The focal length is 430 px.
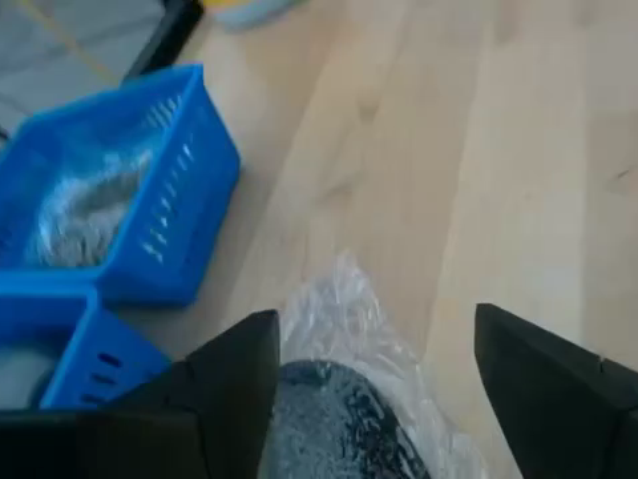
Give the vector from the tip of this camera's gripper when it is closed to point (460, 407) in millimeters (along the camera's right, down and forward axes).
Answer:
(30, 32, 22)

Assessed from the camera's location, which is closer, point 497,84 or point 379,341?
point 379,341

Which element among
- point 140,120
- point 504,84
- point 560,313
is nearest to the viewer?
point 560,313

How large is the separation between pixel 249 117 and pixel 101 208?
10.0 centimetres

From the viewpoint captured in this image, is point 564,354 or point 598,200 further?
point 598,200

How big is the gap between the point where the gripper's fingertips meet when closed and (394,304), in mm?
52

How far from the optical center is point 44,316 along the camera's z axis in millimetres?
181

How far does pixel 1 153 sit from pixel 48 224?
0.05 m

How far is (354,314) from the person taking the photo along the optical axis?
0.541ft

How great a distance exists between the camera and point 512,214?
15.5cm

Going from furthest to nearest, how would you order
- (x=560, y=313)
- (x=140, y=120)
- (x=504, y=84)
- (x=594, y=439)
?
(x=140, y=120), (x=504, y=84), (x=560, y=313), (x=594, y=439)

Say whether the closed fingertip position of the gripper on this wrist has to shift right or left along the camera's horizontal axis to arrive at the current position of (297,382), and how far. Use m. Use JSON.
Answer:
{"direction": "left", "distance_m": 0.022}

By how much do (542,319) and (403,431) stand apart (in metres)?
0.06

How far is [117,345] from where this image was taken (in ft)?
0.51

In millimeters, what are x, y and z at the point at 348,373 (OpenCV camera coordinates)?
(11, 48, 153)

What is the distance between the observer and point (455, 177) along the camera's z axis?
0.17m

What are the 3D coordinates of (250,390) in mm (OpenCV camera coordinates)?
(-13, 28, 81)

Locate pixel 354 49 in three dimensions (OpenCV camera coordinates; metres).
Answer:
(0.021, -0.112, 0.254)

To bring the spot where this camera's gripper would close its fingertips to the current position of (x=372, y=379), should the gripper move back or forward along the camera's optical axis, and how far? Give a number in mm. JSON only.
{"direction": "forward", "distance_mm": 40}

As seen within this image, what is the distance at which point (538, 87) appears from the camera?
0.18 meters

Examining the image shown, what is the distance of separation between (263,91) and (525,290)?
8.05 inches

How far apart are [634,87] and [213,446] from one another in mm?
186

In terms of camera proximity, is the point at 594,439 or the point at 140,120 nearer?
the point at 594,439

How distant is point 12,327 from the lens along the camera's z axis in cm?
20.9

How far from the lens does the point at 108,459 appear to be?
1.60 inches

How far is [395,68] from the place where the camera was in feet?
0.74

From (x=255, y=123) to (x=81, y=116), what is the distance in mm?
97
